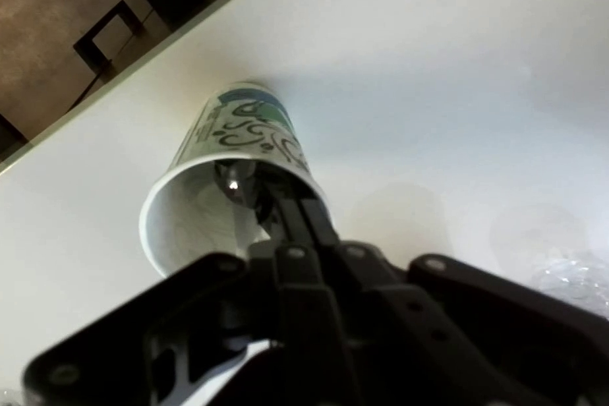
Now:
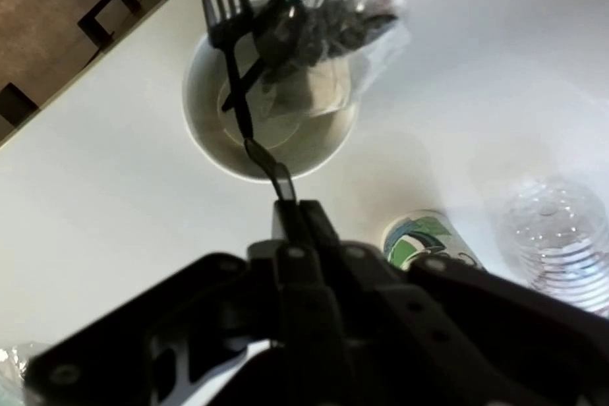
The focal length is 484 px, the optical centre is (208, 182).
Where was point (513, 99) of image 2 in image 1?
[546, 169]
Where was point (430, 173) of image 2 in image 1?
[449, 241]
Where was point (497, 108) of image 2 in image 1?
[528, 178]
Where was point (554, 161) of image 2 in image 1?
[586, 236]
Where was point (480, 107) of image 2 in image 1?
[509, 176]
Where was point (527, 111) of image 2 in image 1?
[561, 183]
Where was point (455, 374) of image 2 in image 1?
on the gripper
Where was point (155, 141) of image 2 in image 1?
[148, 192]
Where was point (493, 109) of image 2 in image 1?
[523, 179]
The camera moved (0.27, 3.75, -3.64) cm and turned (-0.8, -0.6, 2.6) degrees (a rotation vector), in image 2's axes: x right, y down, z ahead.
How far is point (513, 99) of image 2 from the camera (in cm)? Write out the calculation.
Match in image 1: (546, 169)
Lens distortion: small
With the camera's turn undone = (546, 169) rotated by (0.8, 0.6, -2.6) degrees = (553, 147)
Shift in y = 147 - 99 = 48 px
Pixels from centre = 147 - 182 = -35 px
Depth = (focal length × move down - pixels from centre × move ahead) / shift = (484 × 3.75 - (-35) × (-3.64)) / 48 = (1815 - 127.4) / 48 = 1687.6 / 48 = 35.2 cm
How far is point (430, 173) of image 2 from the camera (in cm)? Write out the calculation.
Match in image 1: (449, 241)
Lens distortion: small
With the camera's turn undone = (449, 241) rotated by (0.8, 0.6, -2.6) degrees = (457, 223)
Shift in y = 223 - 173 = 50 px
Pixels from centre = 223 - 182 = 41 px
Depth = (focal length × move down - pixels from centre × move ahead) / shift = (484 × 3.75 - 41 × (-3.64)) / 50 = (1815 - (-149.24)) / 50 = 1964.24 / 50 = 39.3 cm
